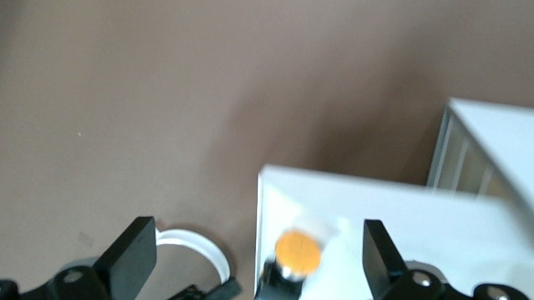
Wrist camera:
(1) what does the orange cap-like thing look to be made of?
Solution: probably plastic
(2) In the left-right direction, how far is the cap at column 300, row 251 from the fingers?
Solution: right by 0.024 m
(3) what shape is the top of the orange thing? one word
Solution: round
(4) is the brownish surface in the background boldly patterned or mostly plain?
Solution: it's mostly plain, with soft shadows across it.
